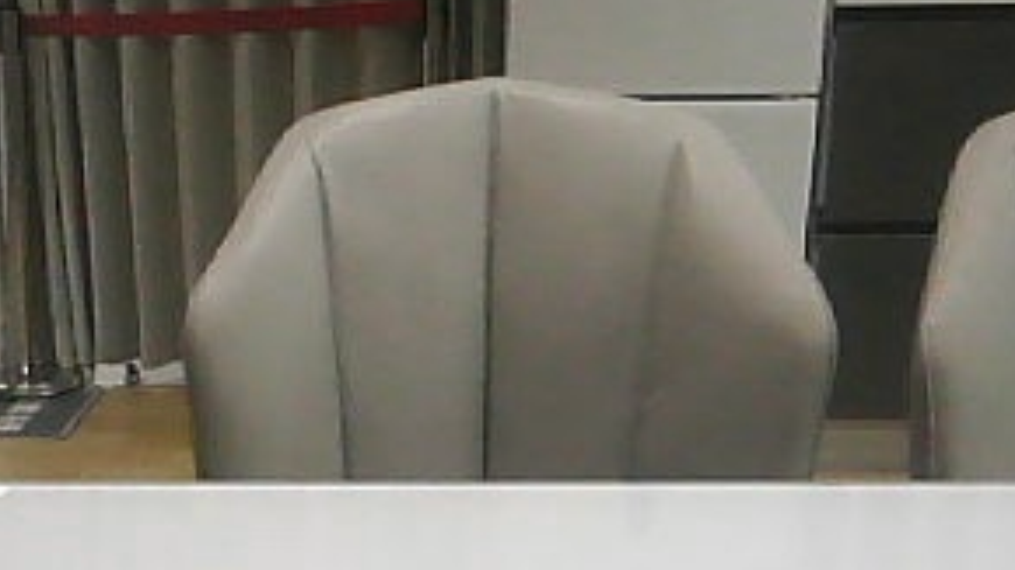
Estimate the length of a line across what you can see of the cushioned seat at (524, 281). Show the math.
True size ≈ 44.5 cm
Opposite edges: (201, 281), (813, 281)
Size in pixels = 813 - 201 = 612 px
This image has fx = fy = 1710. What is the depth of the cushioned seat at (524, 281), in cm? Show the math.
Distance from the camera = focal length × true size / size in pixels = 1710 × 44.5 / 612 = 124.3 cm
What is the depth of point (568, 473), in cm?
134.9
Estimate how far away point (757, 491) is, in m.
0.90
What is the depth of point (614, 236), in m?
1.31
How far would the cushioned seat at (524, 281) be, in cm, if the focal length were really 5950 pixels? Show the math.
Distance from the camera = focal length × true size / size in pixels = 5950 × 44.5 / 612 = 432.6 cm
